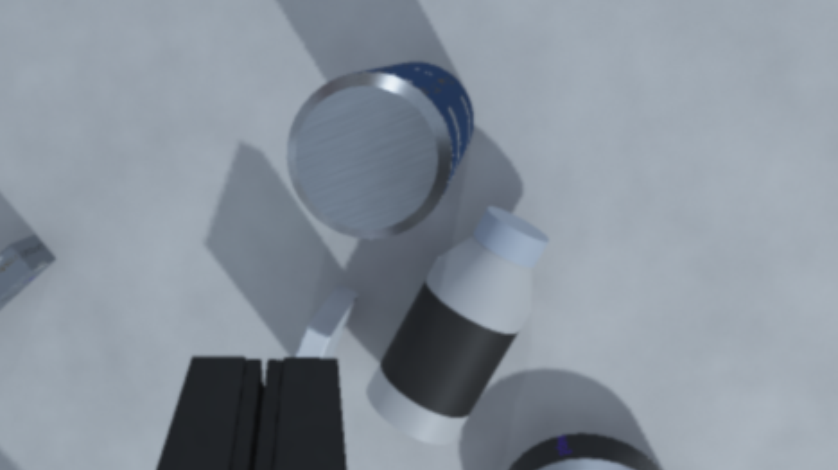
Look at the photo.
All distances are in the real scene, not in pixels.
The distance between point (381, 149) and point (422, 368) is 13.8 centimetres.
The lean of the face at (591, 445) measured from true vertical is 0°.
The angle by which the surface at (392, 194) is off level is 0°.
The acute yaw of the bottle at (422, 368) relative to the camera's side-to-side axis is 63°.
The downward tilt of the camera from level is 76°.
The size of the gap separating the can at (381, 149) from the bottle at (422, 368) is 2.3 centimetres.
